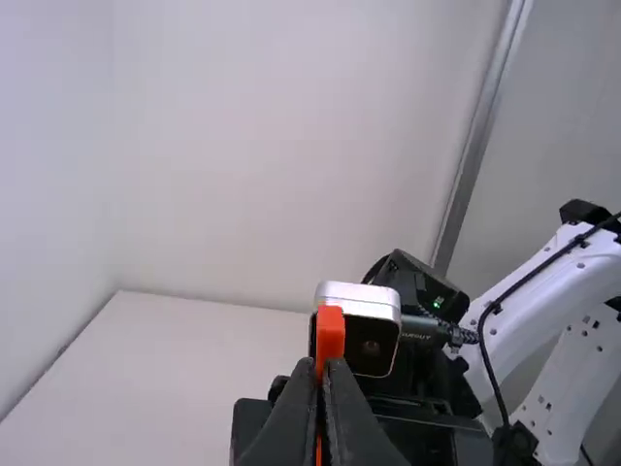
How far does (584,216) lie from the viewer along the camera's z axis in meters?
0.36

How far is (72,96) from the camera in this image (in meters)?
0.67

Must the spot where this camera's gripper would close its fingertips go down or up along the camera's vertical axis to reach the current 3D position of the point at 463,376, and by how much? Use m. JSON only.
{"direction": "down", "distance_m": 0.081}

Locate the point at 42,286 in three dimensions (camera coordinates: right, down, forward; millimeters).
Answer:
(-477, 87, 647)

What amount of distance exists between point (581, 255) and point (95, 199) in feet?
2.78

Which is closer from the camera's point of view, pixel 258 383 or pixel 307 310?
pixel 258 383

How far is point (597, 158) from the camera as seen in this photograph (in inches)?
34.33

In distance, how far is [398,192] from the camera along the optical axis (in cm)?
90.6

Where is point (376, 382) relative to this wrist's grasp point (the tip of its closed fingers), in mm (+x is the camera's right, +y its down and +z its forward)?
(36, 57, 140)

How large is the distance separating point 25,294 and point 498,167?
0.96 meters

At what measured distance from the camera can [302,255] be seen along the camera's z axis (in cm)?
95.1

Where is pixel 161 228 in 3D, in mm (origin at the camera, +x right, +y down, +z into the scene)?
(-379, -19, 910)

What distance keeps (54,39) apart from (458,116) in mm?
779

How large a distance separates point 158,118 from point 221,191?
20.6 centimetres

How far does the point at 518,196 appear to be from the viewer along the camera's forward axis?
0.90m

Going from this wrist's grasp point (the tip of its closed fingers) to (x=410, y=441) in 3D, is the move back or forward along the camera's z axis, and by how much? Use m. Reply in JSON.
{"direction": "forward", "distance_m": 0.095}

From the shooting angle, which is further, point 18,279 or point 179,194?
point 179,194

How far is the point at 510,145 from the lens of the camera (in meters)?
0.85

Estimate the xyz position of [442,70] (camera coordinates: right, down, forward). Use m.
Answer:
(0.268, -0.359, 0.812)

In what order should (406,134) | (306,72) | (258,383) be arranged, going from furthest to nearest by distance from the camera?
1. (406,134)
2. (306,72)
3. (258,383)

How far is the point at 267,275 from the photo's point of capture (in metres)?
0.96

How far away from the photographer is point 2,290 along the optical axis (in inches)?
21.77

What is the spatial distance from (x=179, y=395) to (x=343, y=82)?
0.70 meters

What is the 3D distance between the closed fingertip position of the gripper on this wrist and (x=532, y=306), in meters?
0.30

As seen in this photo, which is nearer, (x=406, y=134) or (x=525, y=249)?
(x=406, y=134)

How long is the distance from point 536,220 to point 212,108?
0.81 meters

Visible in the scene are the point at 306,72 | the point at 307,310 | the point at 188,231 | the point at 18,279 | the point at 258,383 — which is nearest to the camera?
the point at 18,279
